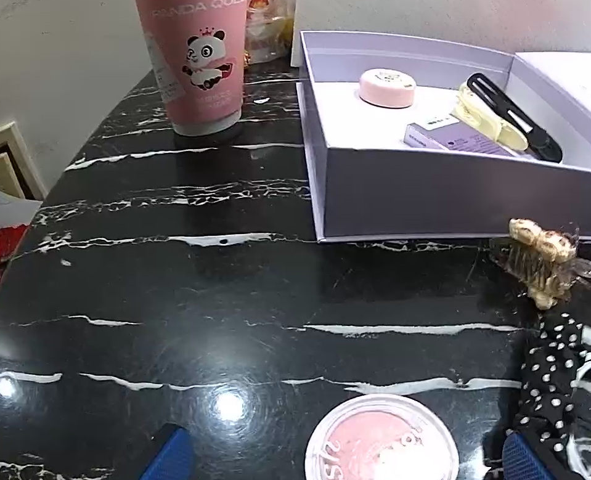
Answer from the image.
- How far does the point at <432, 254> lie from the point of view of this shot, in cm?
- about 19.3 cm
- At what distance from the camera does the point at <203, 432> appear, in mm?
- about 131 mm
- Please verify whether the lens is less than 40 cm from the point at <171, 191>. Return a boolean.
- true
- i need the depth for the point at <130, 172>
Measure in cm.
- about 26.1 cm
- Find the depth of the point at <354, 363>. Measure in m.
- about 0.150 m
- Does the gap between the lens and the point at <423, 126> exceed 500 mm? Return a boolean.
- false
